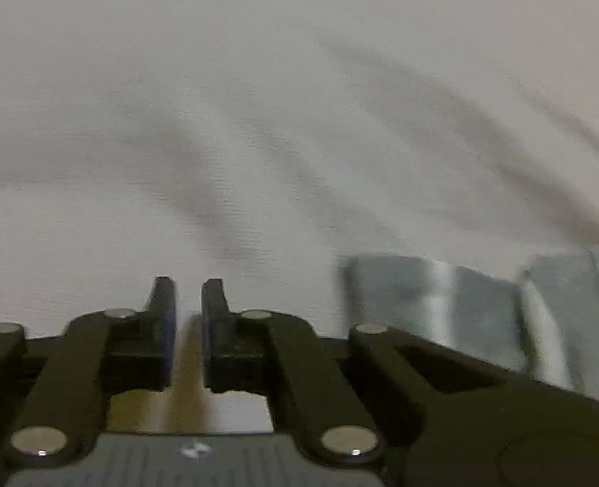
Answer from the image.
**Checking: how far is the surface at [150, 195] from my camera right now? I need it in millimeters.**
210 millimeters.

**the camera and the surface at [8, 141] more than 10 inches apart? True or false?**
False.

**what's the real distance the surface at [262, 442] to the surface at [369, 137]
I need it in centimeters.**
21.0 centimeters.

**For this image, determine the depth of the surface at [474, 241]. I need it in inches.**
9.4 inches.

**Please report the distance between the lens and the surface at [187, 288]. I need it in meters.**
0.190 meters.

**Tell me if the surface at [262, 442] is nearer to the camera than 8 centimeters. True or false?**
True.

